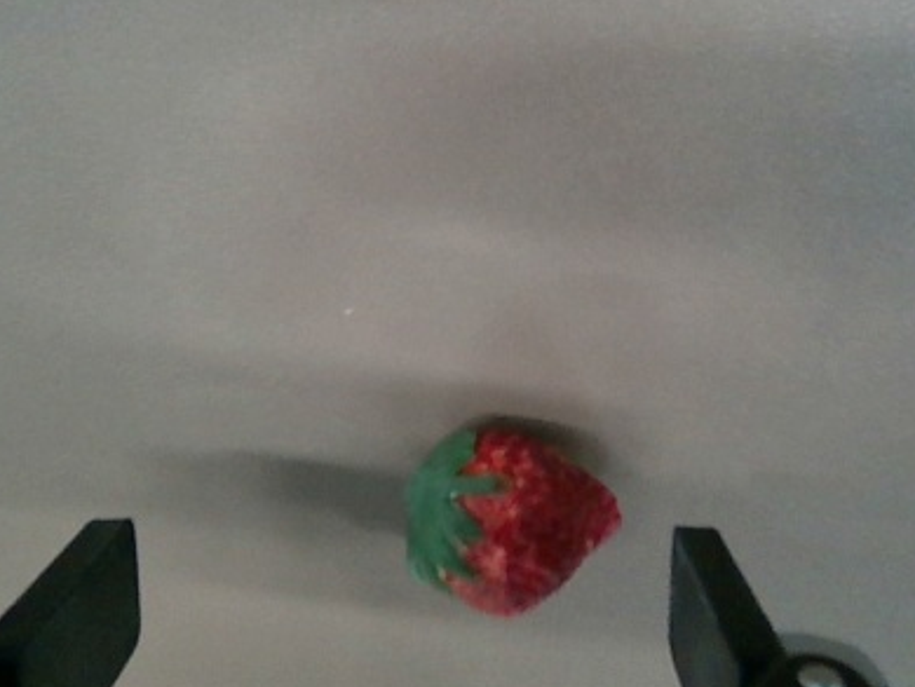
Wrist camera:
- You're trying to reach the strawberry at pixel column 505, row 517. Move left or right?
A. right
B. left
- A
